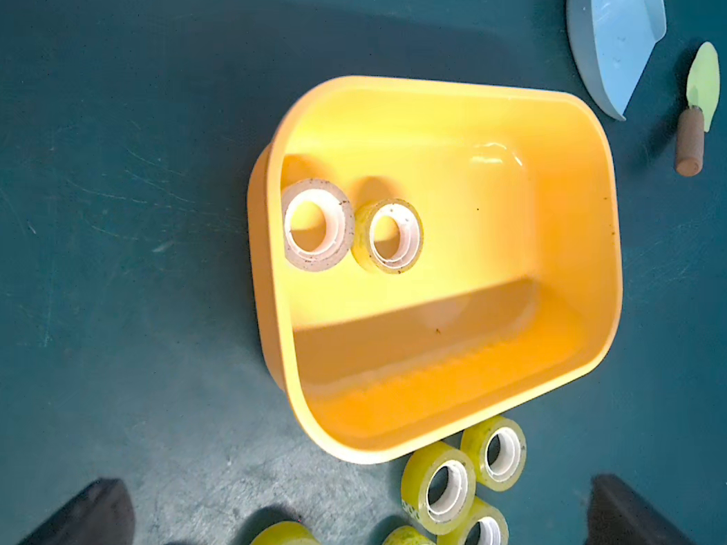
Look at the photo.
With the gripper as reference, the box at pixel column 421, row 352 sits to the right.
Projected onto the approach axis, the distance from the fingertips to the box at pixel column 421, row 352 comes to seventeen centimetres.
